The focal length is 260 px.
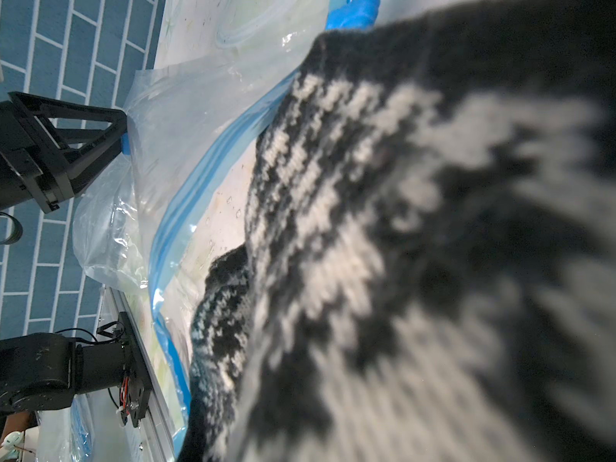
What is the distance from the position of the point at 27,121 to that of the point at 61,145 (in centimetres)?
2.3

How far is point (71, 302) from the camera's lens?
58.3 cm

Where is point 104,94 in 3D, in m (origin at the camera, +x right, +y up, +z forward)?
(-0.405, 0.253, 0.519)

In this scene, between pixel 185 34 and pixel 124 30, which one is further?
pixel 124 30

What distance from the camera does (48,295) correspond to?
0.551 meters

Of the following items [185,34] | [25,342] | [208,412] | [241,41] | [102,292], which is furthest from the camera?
[102,292]

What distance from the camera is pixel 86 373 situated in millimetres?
359

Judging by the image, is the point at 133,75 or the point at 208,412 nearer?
the point at 208,412

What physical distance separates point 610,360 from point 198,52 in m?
0.447

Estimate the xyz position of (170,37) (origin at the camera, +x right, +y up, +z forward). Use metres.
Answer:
(-0.235, 0.309, 0.450)

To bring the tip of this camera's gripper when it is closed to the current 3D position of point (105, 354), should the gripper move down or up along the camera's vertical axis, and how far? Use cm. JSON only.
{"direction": "down", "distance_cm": 11.8}

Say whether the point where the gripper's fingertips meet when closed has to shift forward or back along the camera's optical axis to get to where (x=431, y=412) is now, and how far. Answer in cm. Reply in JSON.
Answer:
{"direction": "back", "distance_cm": 5.8}

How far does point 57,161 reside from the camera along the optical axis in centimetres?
21.1

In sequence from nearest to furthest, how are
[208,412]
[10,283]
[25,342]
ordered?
[208,412]
[25,342]
[10,283]

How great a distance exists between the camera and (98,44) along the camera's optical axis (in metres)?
0.491

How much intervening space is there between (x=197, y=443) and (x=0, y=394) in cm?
41.4

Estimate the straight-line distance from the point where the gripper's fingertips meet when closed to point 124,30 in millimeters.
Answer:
684

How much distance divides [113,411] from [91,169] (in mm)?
464

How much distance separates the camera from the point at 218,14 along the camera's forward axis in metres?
0.326

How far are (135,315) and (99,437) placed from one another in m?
0.307

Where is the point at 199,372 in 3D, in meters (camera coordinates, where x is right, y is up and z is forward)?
(-0.033, -0.040, 0.078)

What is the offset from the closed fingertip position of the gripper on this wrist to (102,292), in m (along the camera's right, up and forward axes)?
(-0.487, -0.084, 0.512)

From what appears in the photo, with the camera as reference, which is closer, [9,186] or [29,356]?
[9,186]

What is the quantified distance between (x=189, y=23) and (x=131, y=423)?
588mm

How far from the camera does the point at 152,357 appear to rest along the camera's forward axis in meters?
0.365

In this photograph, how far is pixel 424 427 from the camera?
0.037 meters

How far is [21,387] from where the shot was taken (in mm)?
293
